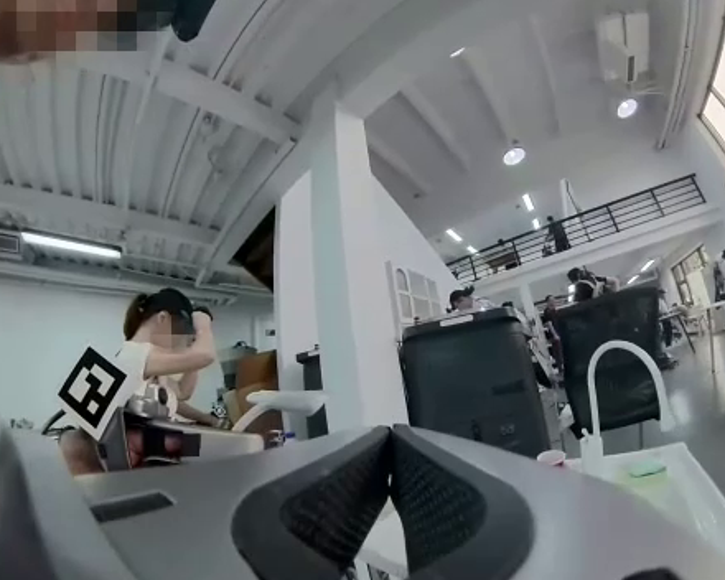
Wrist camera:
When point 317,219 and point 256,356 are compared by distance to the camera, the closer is point 317,219.
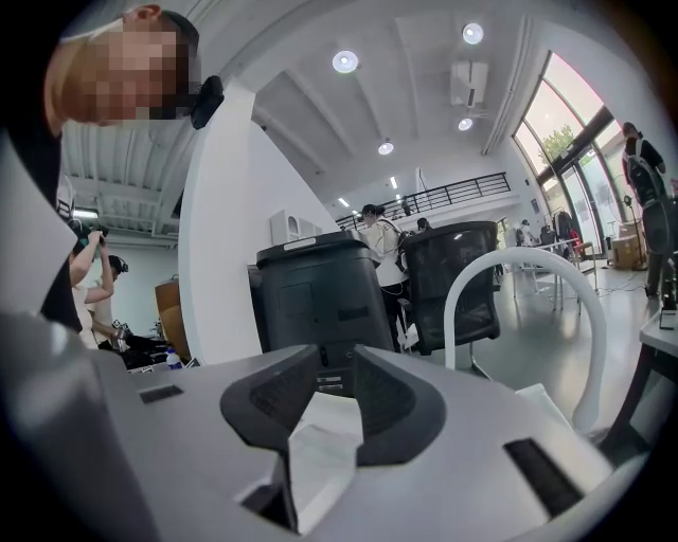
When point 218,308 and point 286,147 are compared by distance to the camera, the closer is point 218,308.
